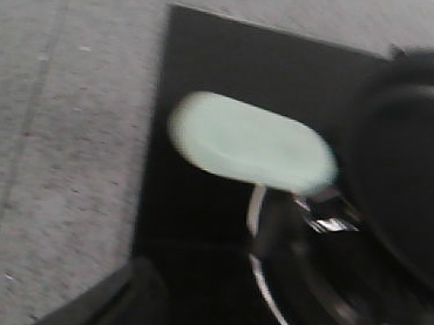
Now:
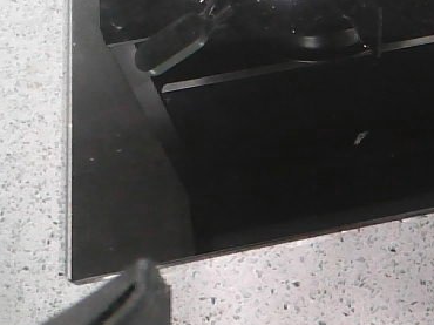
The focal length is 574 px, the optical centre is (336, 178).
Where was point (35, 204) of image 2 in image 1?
out of view
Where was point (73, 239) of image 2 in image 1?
out of view
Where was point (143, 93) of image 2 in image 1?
out of view
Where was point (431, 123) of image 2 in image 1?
out of view
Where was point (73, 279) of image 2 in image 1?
out of view
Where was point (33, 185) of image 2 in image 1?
out of view
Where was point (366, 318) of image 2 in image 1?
out of view
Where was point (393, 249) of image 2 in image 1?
out of view
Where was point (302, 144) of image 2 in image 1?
out of view
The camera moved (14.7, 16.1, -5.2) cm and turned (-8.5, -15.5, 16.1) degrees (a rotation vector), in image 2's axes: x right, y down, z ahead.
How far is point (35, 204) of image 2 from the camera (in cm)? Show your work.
Match in image 1: out of view, so can't triangulate
Depth by eye ~ 28.8 cm
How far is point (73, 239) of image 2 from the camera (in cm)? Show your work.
Match in image 1: out of view, so can't triangulate
Depth by eye ~ 27.5 cm
